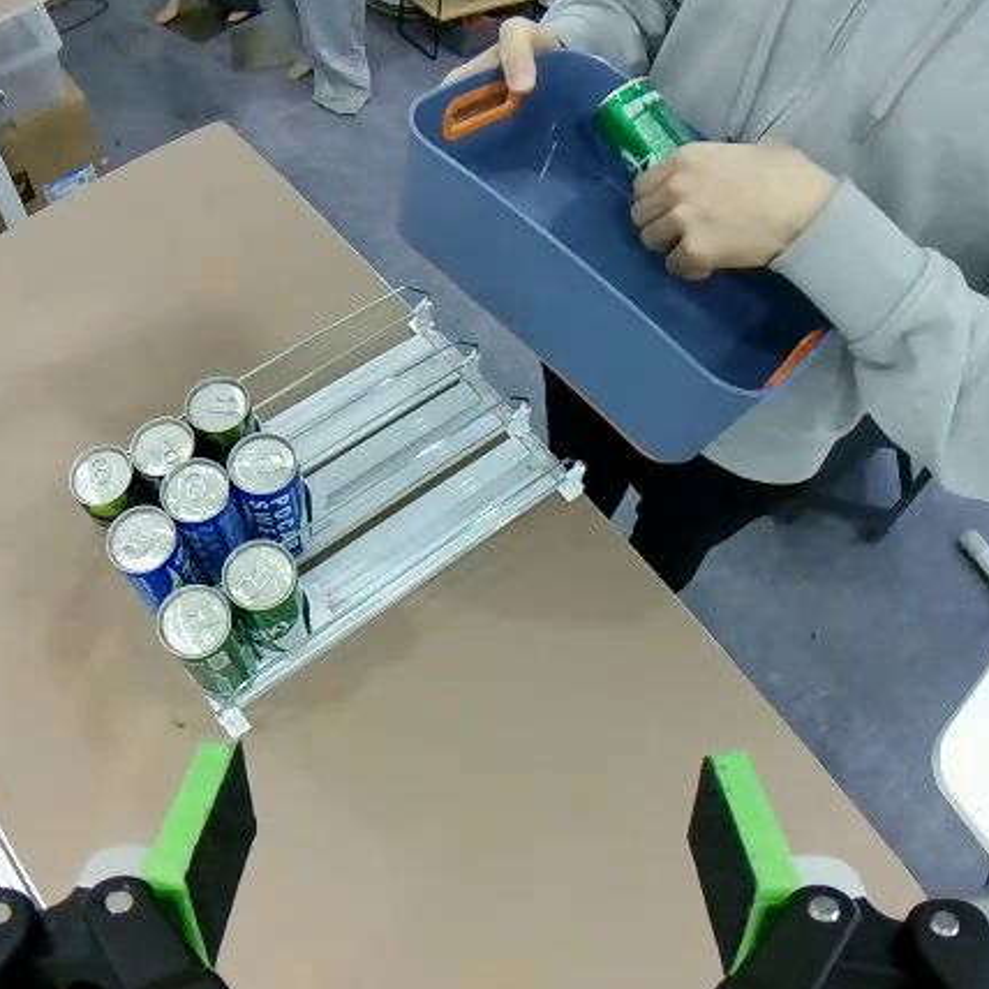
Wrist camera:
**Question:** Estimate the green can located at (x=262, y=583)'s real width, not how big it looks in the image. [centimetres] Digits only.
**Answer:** 5

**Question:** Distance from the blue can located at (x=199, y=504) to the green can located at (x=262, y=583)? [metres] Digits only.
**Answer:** 0.08

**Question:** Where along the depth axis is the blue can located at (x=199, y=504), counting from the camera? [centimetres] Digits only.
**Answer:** 57

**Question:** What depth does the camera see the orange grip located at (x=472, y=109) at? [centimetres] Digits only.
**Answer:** 58

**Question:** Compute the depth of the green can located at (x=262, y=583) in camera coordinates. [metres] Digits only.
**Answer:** 0.56

